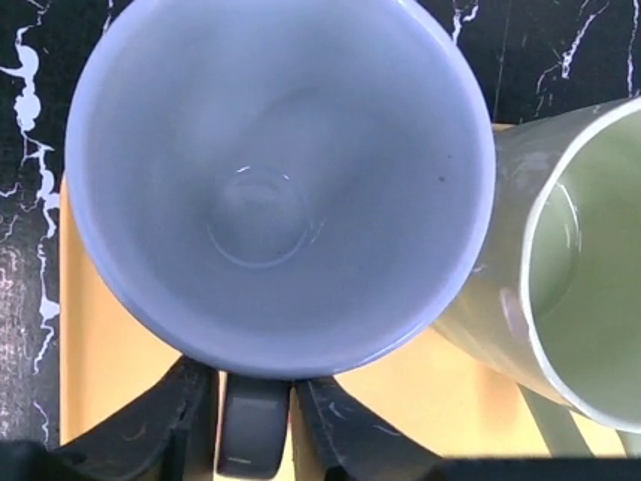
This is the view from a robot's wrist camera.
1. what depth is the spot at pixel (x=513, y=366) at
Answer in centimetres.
16.4 centimetres
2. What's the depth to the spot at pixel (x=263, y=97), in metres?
0.143 metres
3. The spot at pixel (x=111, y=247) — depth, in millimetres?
109 millimetres
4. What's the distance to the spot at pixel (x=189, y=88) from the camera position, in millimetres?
132 millimetres
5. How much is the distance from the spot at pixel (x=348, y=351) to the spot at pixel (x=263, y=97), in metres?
0.066 metres
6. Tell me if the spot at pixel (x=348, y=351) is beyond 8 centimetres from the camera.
yes
